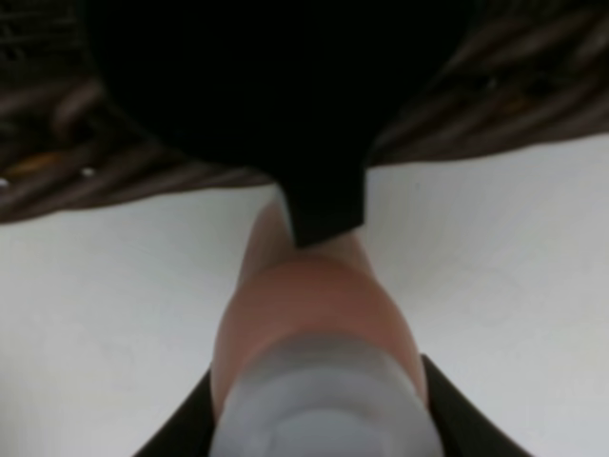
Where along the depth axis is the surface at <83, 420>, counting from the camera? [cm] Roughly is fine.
15 cm
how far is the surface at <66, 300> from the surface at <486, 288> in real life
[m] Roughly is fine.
0.11 m
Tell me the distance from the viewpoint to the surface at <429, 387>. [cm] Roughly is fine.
10 cm
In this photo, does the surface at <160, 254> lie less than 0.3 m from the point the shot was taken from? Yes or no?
yes
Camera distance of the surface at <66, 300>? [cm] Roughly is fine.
15 cm
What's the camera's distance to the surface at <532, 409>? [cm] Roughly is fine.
16 cm
